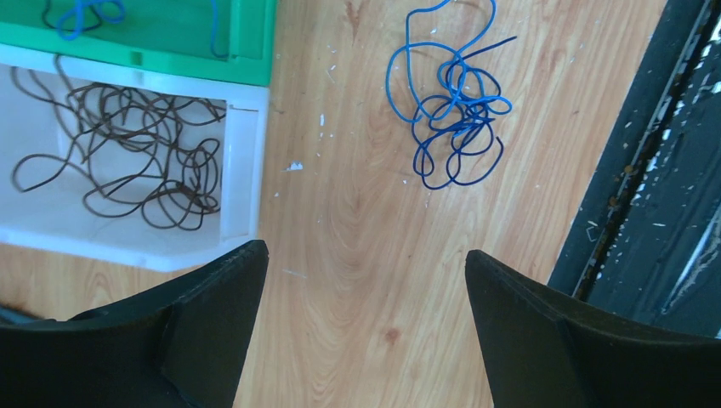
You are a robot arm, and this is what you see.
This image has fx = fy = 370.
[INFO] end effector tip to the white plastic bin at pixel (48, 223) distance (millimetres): 230
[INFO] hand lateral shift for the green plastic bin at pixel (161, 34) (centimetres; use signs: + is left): 14.9
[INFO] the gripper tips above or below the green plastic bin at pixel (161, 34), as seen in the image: below
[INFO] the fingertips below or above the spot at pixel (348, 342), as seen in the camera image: above
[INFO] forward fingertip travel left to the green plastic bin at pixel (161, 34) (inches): 6.9
